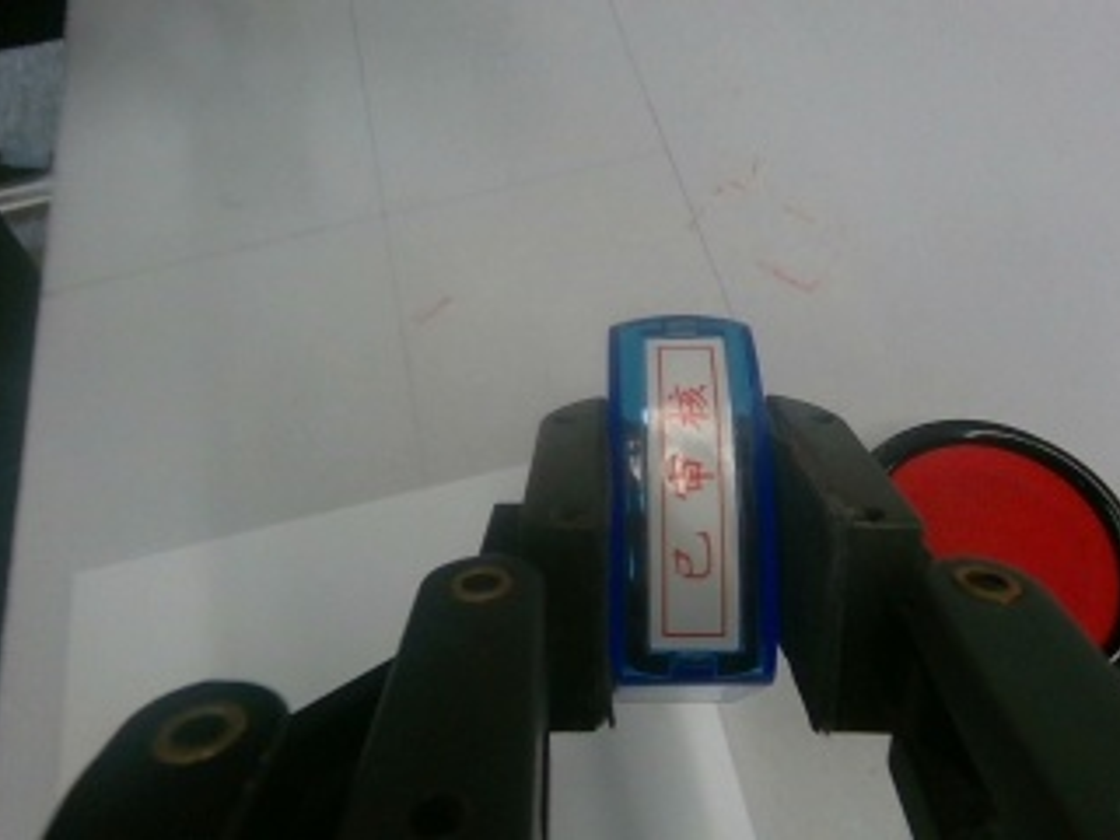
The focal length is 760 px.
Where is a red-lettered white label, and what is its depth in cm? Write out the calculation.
Position in the image: (687, 400)
Edges: (691, 340), (694, 648)
Span in the image = √((694 − 691)² + (648 − 340)²) = 308 px
Real span ≈ 3.7 cm
Depth = focal length × real span / span in the image = 760 × 3.7 / 308 = 9.1 cm
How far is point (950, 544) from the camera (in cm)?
17.0
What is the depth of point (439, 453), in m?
0.200
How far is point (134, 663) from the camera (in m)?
0.180
